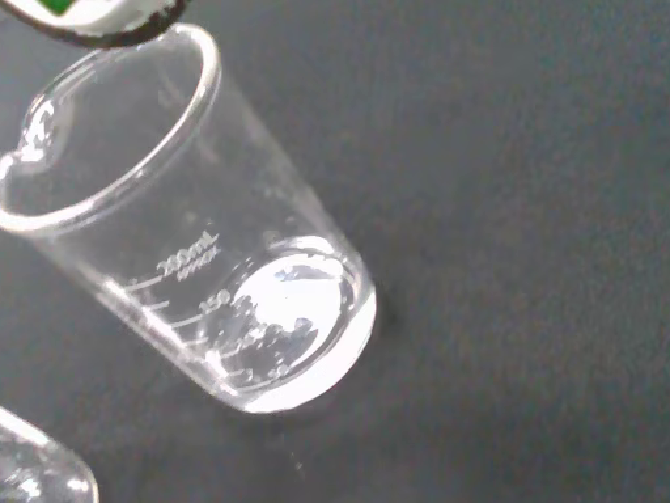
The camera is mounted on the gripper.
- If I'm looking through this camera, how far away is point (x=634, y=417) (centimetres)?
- It's roughly 18.8 centimetres from the lens.
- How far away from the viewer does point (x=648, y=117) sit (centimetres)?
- Maybe 24.3 centimetres.
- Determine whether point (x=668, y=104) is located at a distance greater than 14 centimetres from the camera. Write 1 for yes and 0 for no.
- 1
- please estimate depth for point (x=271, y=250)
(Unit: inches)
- I'd say 7.9 inches.
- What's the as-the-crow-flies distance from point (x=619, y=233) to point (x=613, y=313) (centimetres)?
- They're about 2.6 centimetres apart.
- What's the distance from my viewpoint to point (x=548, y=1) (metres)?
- The depth is 0.298 metres.
